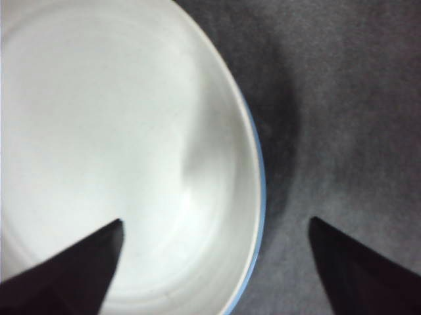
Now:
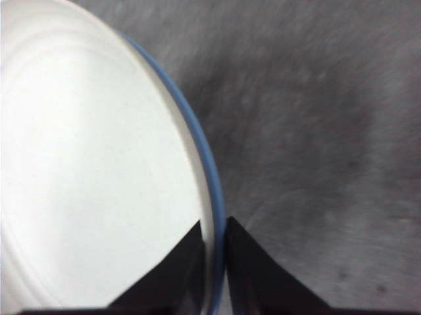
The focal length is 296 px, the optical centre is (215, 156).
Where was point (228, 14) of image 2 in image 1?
out of view
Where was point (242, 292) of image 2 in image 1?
on the gripper
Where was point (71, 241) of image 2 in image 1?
out of view
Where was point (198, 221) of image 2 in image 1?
moved
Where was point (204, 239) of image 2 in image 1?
on the gripper
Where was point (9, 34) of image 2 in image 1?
out of view
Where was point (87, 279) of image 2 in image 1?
out of view
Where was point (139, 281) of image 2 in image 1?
on the gripper
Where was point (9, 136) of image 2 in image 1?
out of view
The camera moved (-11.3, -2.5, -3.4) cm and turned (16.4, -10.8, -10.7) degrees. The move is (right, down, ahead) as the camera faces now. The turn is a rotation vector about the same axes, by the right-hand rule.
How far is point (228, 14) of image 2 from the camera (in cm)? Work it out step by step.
In image 1: out of view, so can't triangulate
Estimated depth ~ 31.9 cm
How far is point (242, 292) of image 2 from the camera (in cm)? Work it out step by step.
In image 1: it moves with the camera, so can't triangulate
Estimated depth ~ 8.8 cm
